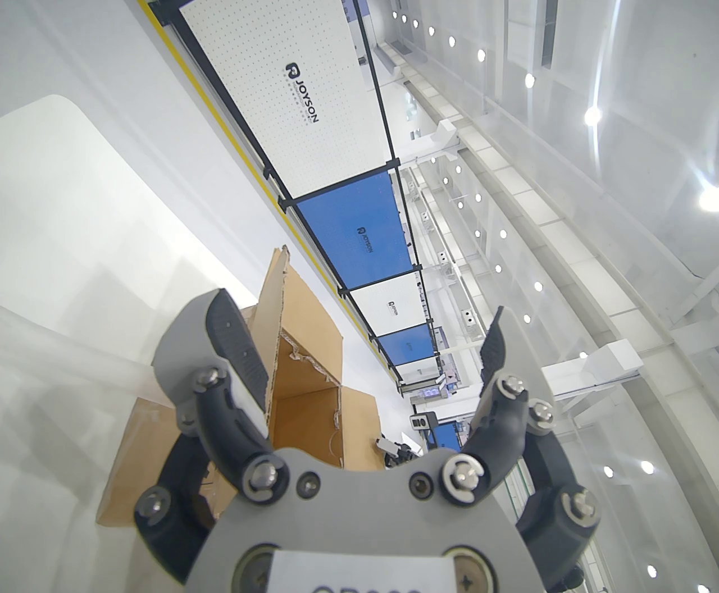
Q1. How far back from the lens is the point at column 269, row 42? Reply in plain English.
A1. The point at column 269, row 42 sits about 1.62 m away.

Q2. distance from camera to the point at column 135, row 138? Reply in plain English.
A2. I'd estimate 1.12 m.

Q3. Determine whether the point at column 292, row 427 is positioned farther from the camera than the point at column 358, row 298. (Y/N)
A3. N

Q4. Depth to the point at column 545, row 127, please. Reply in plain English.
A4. Its depth is about 7.30 m.

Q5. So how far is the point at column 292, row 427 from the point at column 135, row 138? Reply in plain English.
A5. Approximately 1.42 m.

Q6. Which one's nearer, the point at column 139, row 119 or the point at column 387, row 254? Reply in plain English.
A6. The point at column 139, row 119, I think.

